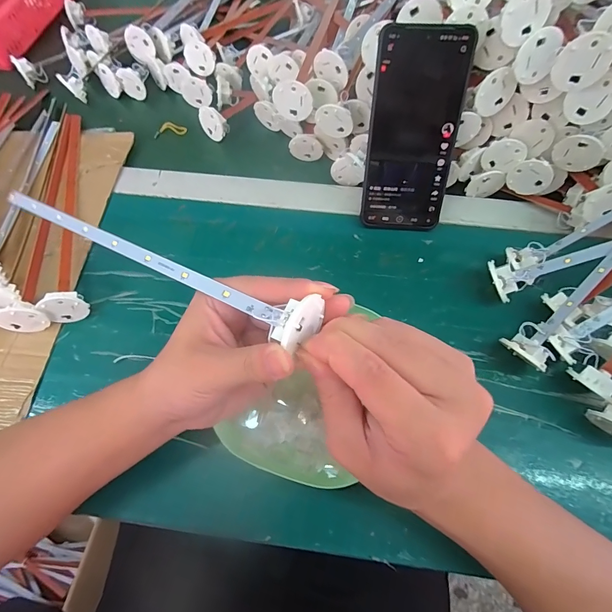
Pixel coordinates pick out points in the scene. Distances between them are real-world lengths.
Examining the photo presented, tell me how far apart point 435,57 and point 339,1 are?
0.252m

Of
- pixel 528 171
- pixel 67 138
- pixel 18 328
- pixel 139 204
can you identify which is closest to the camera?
pixel 18 328

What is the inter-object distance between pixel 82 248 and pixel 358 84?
31.5 centimetres

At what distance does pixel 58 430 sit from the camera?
226 millimetres

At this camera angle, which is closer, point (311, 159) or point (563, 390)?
point (563, 390)

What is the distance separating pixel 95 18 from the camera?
0.537m

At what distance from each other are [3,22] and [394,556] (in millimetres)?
756

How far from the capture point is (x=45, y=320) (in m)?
0.311

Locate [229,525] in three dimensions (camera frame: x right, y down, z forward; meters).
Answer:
(-0.056, 0.162, 0.264)

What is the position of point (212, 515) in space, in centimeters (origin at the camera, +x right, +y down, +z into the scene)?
(-7.1, 15.9, 27.2)

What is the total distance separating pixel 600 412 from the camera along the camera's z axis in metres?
0.270

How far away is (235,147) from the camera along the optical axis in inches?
17.37

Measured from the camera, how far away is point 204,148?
44.3 centimetres

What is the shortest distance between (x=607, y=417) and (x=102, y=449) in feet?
1.153

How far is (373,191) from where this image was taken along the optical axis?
1.139 ft

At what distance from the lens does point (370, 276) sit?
348mm

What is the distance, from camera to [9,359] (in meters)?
0.316

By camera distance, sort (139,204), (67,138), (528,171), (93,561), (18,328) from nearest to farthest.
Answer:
(18,328) → (528,171) → (139,204) → (67,138) → (93,561)

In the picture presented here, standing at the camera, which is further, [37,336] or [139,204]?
[139,204]

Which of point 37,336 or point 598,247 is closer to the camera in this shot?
point 598,247

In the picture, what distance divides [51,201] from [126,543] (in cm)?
41.4

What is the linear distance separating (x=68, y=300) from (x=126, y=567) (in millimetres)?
348

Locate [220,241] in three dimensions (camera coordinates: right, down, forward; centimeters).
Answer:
(-8.7, -6.5, 36.2)
